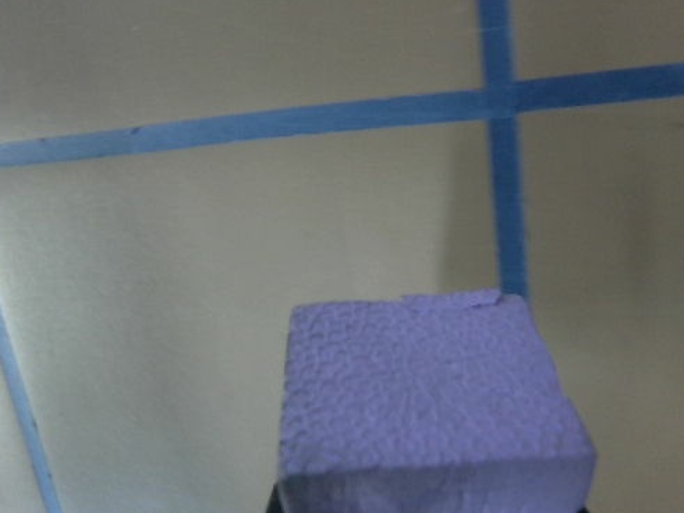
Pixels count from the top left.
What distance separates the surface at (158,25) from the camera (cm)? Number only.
23.6
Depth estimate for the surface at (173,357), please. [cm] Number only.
28.1
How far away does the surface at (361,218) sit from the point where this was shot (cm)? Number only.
23.6
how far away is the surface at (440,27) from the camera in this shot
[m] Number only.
0.208
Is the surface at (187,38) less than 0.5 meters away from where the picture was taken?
yes
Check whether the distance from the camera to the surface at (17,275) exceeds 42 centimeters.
no
